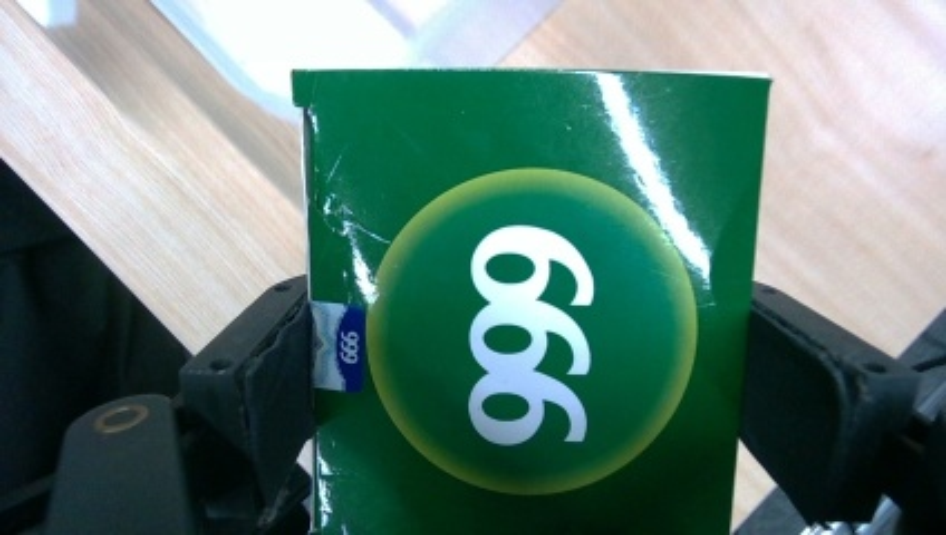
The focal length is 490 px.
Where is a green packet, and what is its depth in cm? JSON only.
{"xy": [534, 197], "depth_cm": 7.5}
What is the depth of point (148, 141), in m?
0.247
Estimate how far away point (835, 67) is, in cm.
26.4
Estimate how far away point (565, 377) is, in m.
0.079
